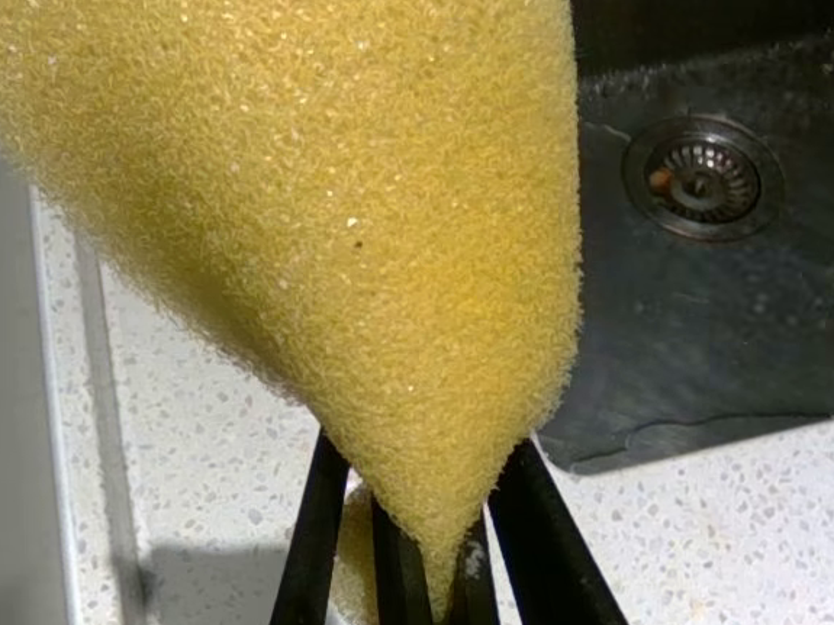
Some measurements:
grip width for the drain at (702,173): 115 millimetres
